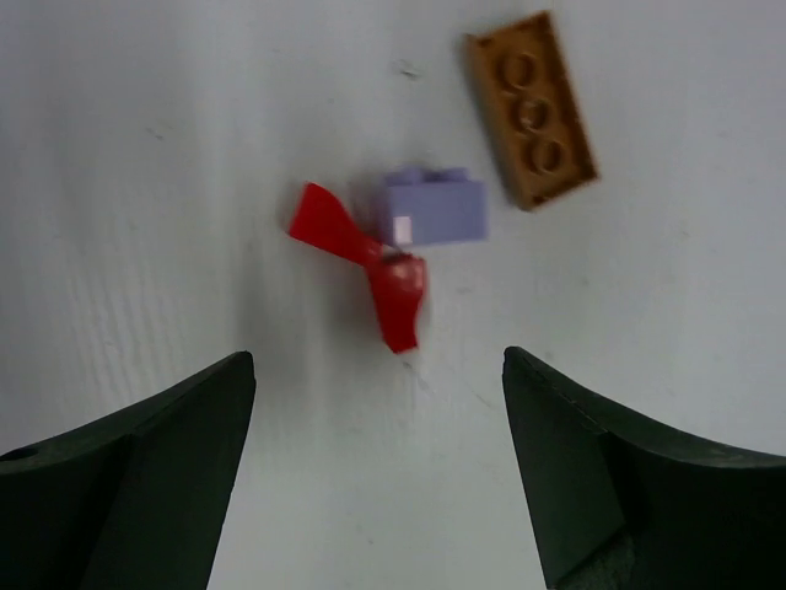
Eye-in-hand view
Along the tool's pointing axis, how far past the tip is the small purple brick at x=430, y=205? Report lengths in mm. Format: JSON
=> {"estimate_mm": 40}
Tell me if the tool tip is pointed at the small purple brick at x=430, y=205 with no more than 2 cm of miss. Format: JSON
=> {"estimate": false}
